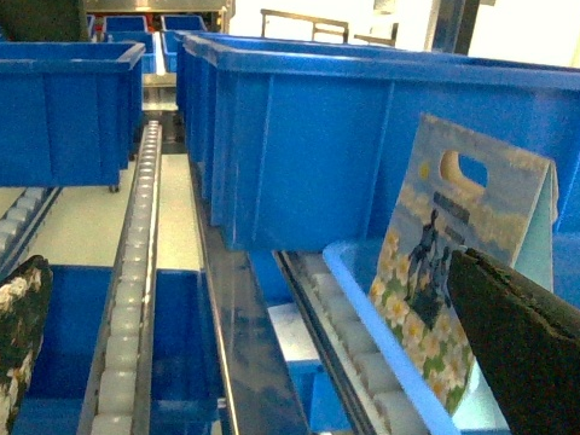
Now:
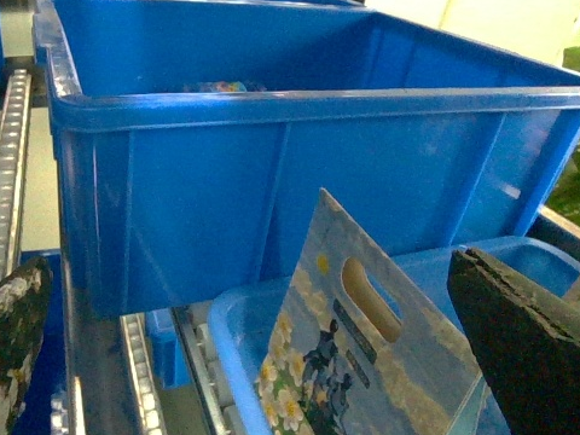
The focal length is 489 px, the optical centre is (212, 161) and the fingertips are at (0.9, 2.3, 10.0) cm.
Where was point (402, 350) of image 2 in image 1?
[489, 194]
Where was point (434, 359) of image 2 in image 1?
[512, 183]
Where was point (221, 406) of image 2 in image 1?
[334, 325]
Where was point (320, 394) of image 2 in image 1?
[424, 279]
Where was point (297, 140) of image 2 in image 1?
[400, 97]
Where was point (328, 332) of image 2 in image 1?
[429, 224]
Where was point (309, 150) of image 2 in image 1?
[410, 107]
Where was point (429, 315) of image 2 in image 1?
[507, 154]
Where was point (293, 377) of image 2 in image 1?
[399, 280]
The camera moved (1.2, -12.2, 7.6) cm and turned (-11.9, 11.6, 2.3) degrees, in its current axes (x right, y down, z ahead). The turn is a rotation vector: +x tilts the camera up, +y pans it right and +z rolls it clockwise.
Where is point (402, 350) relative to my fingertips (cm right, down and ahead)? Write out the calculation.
Match in image 1: (489, 194)
Lens distortion: small
Without the rotation = (489, 194) rotated by (11.9, -11.6, -2.3) degrees = (371, 85)
Disparity in y = 85 - 350 = -265 px
Pixels from centre = 85 - 161 = -76 px
Depth = (focal length * move down - pixels from centre * move ahead) / disparity = (489 * (-12.2) - (-76) * 7.6) / (-265) = (-5965.8 - (-577.6)) / (-265) = -5388.2 / (-265) = 20.3 cm
Right of the camera = (x - centre x) * depth / focal length = (402 - 212) * 20.3 / 489 = 7.9 cm
Down from the camera = (y - centre y) * depth / focal length = (350 - 161) * 20.3 / 489 = 7.8 cm
From the fingertips = (right, down, depth) - fingertips = (7.9, 7.8, 20.3) - (0.9, 2.3, 10.0) = (7.0, 5.5, 10.3) cm
Would the fingertips close on that exact spot? no
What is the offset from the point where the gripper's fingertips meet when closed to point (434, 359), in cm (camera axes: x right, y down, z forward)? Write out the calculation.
Match in image 1: (512, 183)
Lens distortion: small
Without the rotation = (512, 183) rotated by (11.9, -11.6, -2.3) degrees = (391, 74)
Disparity in y = 74 - 359 = -285 px
Pixels from centre = 74 - 161 = -87 px
Depth = (focal length * move down - pixels from centre * move ahead) / disparity = (489 * (-12.2) - (-87) * 7.6) / (-285) = (-5965.8 - (-661.2)) / (-285) = -5304.6 / (-285) = 18.6 cm
Right of the camera = (x - centre x) * depth / focal length = (434 - 212) * 18.6 / 489 = 8.4 cm
Down from the camera = (y - centre y) * depth / focal length = (359 - 161) * 18.6 / 489 = 7.5 cm
From the fingertips = (right, down, depth) - fingertips = (8.4, 7.5, 18.6) - (0.9, 2.3, 10.0) = (7.5, 5.2, 8.6) cm
Would the fingertips close on that exact spot? no
